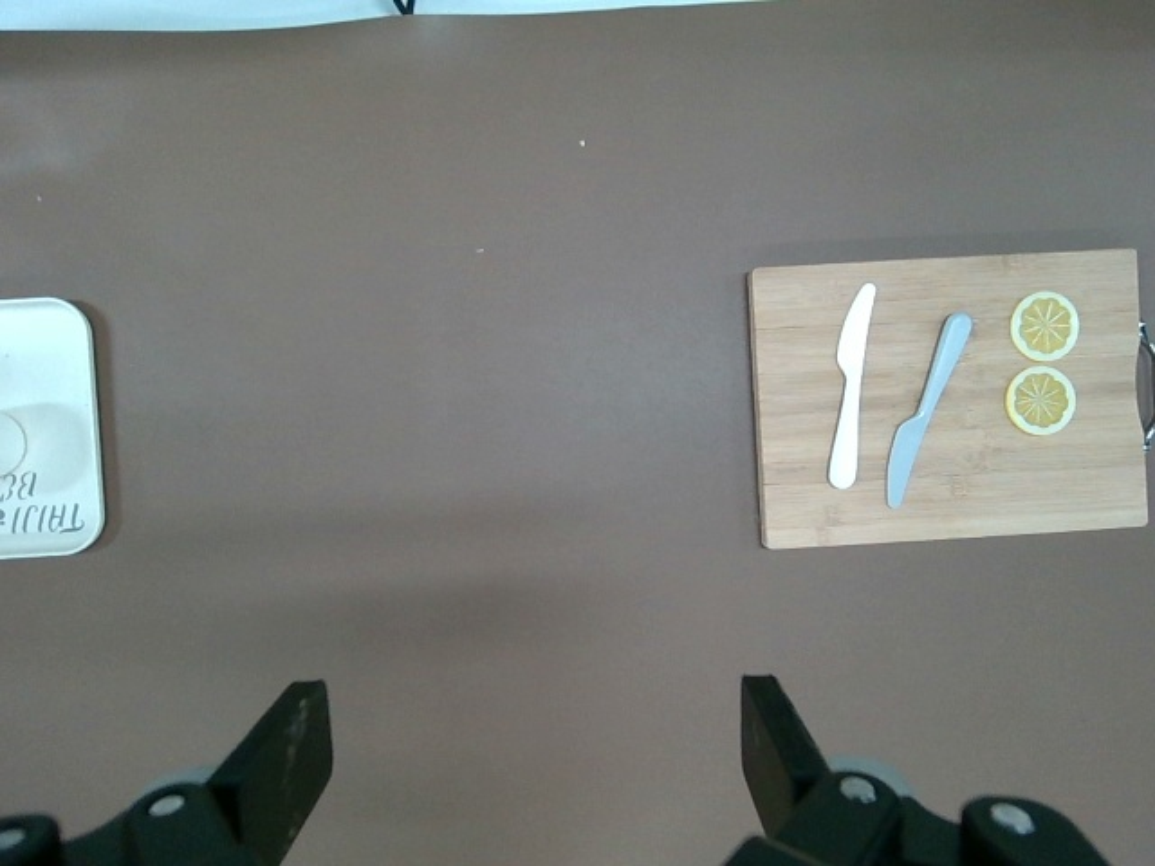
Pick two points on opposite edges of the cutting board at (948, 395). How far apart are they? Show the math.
Real size ≈ 23.6 cm
Opposite edges: (941, 258), (956, 537)
Size in the image = √((956 − 941)² + (537 − 258)²) = 279 px
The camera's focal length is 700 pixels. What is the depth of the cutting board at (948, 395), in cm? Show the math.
Depth = focal length × real size / size in the image = 700 × 23.6 / 279 = 59.2 cm
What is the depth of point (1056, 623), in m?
0.599
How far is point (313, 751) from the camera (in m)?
0.140
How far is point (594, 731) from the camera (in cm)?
60.0
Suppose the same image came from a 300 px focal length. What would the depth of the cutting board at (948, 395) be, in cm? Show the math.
Depth = focal length × real size / size in the image = 300 × 23.6 / 279 = 25.4 cm
